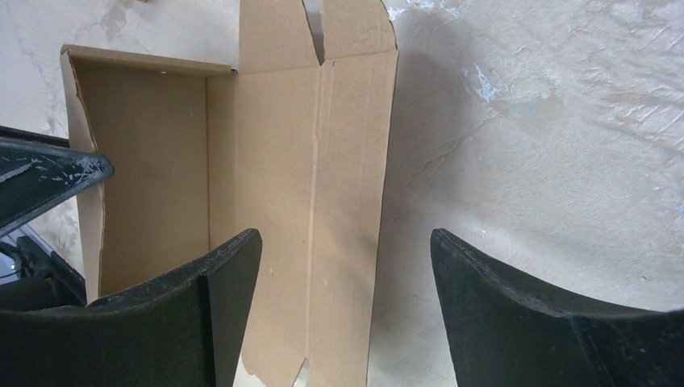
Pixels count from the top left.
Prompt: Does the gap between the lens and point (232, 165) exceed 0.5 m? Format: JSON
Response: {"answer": false}

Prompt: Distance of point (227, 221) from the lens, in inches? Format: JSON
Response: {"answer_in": 10.8}

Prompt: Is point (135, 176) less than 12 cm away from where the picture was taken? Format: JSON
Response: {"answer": false}

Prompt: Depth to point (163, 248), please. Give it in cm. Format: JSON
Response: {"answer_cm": 27.3}

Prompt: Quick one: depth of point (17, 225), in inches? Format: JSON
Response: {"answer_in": 7.2}

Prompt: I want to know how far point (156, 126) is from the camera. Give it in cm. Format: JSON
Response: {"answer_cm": 25.0}

